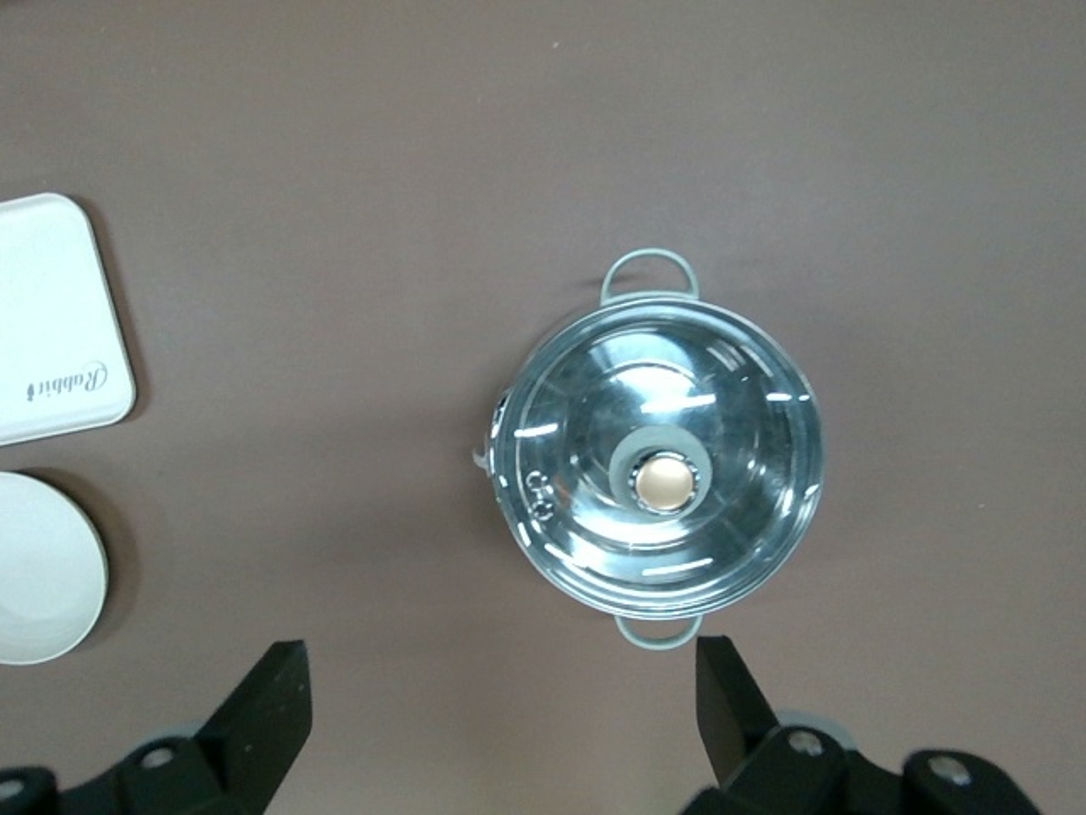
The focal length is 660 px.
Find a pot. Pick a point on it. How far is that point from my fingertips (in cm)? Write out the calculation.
Where the fingertips would meet: pixel (504, 649), depth ~ 16.4 cm
Pot: pixel (650, 459), depth ~ 43.9 cm
Forward = object depth - fingertip depth = 43.9 - 16.4 = 27.5 cm
Right of the fingertips ~ 8.0 cm
Down from the fingertips ~ -2.7 cm
Total distance = sqrt(forward**2 + right**2 + down**2) = sqrt(27.5**2 + 8.0**2 + (-2.7)**2) = 28.8 cm
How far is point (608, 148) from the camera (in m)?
0.580
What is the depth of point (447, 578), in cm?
64.6
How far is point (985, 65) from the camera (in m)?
0.552
